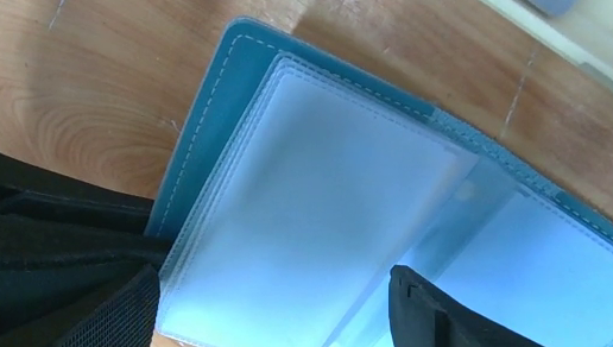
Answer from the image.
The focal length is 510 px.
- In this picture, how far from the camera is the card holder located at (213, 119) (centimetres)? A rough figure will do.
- Estimated at 13 centimetres.
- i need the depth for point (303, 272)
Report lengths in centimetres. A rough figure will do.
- The depth is 15 centimetres.
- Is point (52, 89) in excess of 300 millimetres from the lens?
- No
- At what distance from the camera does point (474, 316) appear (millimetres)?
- Point (474, 316) sits about 102 millimetres away.
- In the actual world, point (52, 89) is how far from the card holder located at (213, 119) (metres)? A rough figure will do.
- approx 0.08 metres
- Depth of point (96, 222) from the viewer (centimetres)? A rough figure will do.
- Maybe 14 centimetres.
